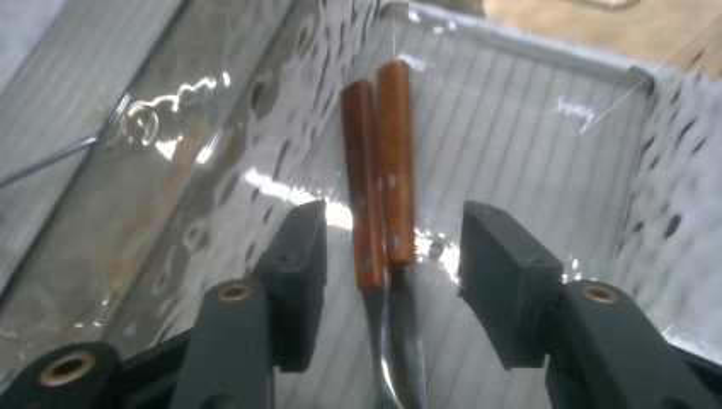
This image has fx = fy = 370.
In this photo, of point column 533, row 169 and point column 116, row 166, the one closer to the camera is point column 116, row 166.
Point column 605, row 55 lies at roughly 7.4 inches from the camera.
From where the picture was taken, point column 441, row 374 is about 6.1 inches away.
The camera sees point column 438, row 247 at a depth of 6.7 inches.
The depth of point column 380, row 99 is 7.2 inches.
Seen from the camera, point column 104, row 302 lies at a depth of 5.3 inches.
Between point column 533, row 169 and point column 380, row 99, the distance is 3.2 inches.
